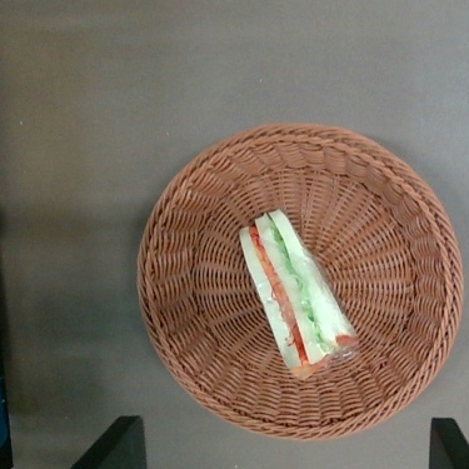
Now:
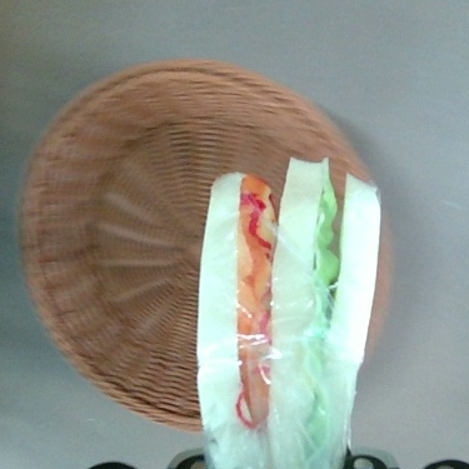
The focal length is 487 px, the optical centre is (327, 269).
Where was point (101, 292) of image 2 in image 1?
[218, 348]
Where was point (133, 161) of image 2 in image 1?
[213, 230]
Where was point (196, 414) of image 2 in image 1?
[335, 421]
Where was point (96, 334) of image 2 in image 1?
[227, 384]
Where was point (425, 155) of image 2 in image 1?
[450, 141]
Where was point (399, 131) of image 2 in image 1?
[422, 129]
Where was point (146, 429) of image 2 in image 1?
[288, 458]
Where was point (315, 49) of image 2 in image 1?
[333, 89]
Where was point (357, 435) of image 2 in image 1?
out of view
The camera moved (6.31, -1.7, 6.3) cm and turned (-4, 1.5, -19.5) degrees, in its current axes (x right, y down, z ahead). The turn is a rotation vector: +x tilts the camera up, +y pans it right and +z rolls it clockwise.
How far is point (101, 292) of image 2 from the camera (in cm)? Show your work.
Match in image 1: (218, 348)
Lens distortion: small
With the camera's turn undone = (218, 348) rotated by (4, -1.5, 19.5) degrees = (191, 272)
Disparity in x = 191 − 101 = 90 px
Pixels from centre = 191 − 327 = -136 px
Depth = (focal length × move right − pixels from centre × move ahead) / disparity = (487 × 6.31 − (-136) × 6.3) / 90 = (3072.97 − (-856.8)) / 90 = 3929.77 / 90 = 43.7 cm
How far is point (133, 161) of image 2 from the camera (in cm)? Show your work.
Match in image 1: (213, 230)
Lens distortion: small
With the camera's turn undone = (213, 230) rotated by (4, -1.5, 19.5) degrees = (224, 157)
Disparity in x = 224 − 133 = 91 px
Pixels from centre = 224 − 327 = -103 px
Depth = (focal length × move right − pixels from centre × move ahead) / disparity = (487 × 6.31 − (-103) × 6.3) / 91 = (3072.97 − (-648.9)) / 91 = 3721.87 / 91 = 40.9 cm
